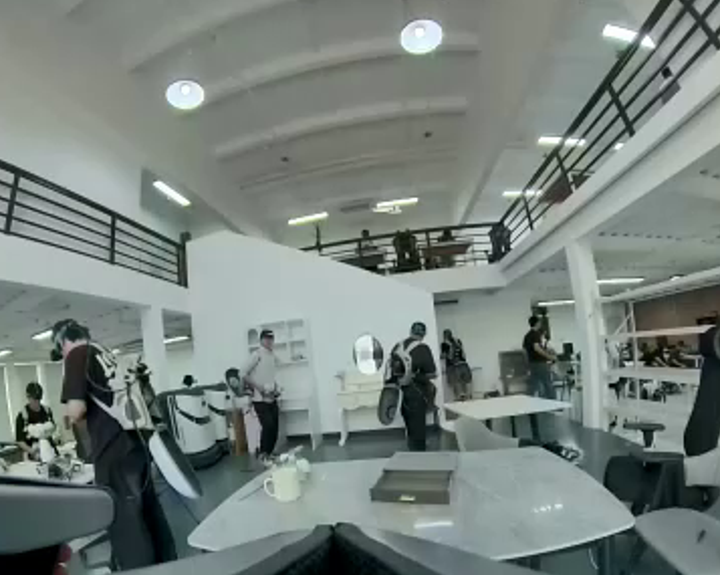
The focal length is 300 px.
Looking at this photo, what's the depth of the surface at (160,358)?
3901 mm
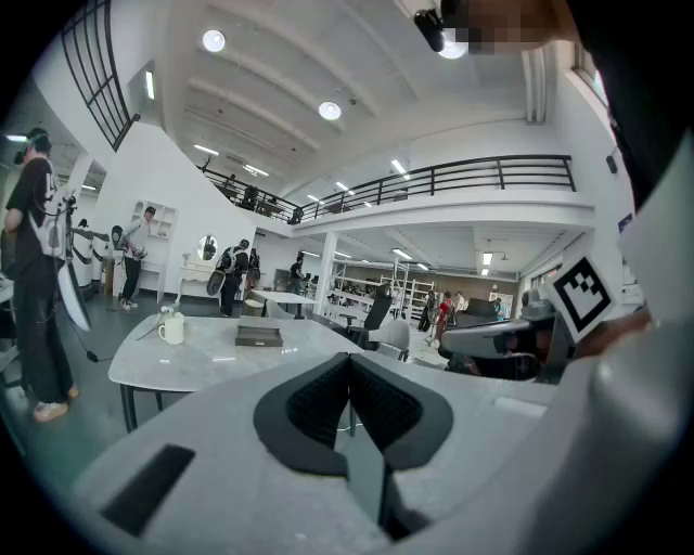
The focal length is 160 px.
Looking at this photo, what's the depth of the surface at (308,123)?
4530 mm
